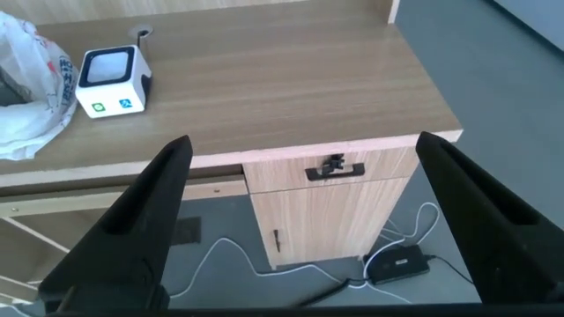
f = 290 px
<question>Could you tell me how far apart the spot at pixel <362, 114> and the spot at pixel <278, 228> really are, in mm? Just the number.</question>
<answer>377</answer>
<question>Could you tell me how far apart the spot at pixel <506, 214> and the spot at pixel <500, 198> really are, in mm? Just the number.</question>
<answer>5</answer>
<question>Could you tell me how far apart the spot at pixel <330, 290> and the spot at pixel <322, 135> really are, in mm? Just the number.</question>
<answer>780</answer>
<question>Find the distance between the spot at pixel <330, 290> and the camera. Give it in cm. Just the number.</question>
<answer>103.5</answer>
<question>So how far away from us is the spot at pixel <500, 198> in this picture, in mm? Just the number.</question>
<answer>83</answer>
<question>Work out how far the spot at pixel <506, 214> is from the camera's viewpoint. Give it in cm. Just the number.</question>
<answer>8.1</answer>
